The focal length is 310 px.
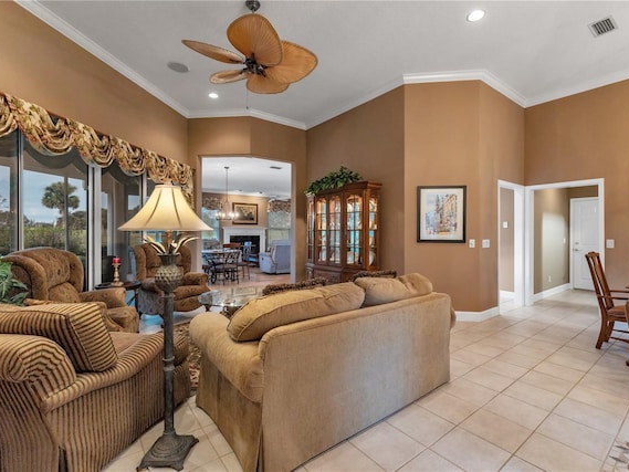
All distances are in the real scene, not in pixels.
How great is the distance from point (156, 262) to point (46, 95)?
2.28 meters

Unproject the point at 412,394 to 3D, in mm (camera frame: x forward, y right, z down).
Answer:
(2214, 723, 1156)

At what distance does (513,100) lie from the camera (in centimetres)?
477

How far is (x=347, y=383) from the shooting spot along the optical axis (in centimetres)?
181

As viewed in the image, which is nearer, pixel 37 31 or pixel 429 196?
pixel 37 31

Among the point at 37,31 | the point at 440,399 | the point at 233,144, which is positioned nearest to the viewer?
the point at 440,399

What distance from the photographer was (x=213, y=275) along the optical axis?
7925 millimetres

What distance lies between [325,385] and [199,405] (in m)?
1.11

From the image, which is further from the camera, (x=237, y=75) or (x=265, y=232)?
(x=265, y=232)

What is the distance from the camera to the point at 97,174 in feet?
12.8

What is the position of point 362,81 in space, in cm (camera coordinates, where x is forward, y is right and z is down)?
(442, 70, -225)

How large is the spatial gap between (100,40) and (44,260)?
2.50 metres

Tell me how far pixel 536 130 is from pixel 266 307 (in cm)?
551

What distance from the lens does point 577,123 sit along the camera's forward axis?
177 inches

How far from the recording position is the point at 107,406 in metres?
1.70

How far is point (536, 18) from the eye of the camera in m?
3.05

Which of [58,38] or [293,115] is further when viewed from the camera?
[293,115]

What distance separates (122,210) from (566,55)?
623cm

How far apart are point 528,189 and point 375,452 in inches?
199

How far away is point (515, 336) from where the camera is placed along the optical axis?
12.0 feet

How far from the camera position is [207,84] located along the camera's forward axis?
4505mm

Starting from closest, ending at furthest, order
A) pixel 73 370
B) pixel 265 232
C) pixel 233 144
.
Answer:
pixel 73 370
pixel 233 144
pixel 265 232

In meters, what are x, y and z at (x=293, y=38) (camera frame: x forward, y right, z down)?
(3.42, -0.23, -2.21)
